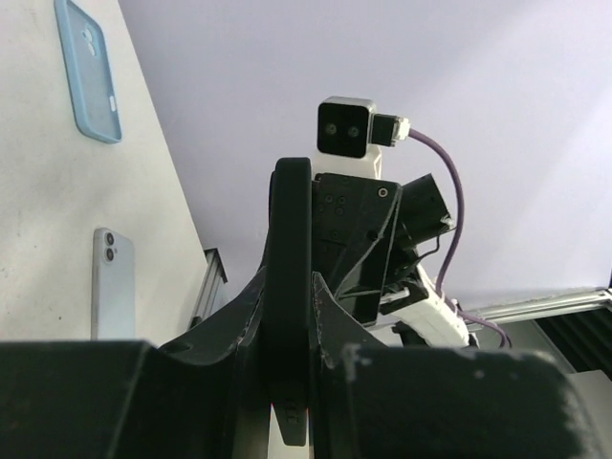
How far does pixel x=309, y=144 lie from the point of view of this shot?
(a) 0.729 m
(b) 0.299 m
(c) 0.192 m
(d) 0.467 m
a

How far away does pixel x=596, y=129 sit from the point where this was shot?
(a) 0.109 m
(b) 0.759 m
(c) 0.397 m
(d) 0.208 m
b

How far is pixel x=309, y=144 from pixel x=596, y=129?
(a) 0.589 m
(b) 0.393 m
a

